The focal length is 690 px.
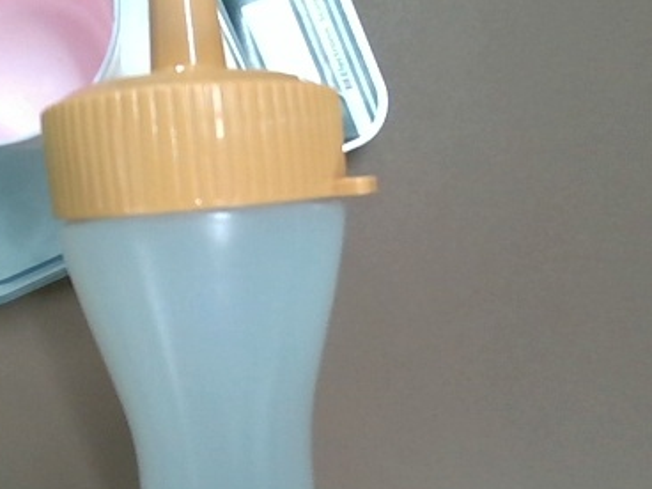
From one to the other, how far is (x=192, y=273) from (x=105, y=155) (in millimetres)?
19

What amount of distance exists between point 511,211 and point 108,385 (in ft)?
0.681

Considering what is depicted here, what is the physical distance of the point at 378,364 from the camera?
12.94 inches

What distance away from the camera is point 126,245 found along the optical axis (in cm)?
9.1

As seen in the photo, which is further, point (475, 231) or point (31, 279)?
point (475, 231)

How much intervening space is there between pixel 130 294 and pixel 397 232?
0.244 metres

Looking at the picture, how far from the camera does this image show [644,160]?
1.147ft

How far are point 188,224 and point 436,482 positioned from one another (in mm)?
283

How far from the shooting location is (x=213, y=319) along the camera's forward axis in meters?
0.092

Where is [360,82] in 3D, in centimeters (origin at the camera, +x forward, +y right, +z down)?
(30.4, 1.4, -6.9)

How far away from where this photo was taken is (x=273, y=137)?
9.4 cm

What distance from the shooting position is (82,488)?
0.305 meters

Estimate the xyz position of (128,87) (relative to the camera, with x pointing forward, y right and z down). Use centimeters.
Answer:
(9.1, -2.6, -2.0)

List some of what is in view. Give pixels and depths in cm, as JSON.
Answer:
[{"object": "sauce bottle", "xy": [224, 399], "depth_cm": 9.4}]

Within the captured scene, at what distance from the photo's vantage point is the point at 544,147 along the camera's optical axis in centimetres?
34.1

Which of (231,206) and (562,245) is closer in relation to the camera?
(231,206)

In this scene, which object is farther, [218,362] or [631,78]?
[631,78]

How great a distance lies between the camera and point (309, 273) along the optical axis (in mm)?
100
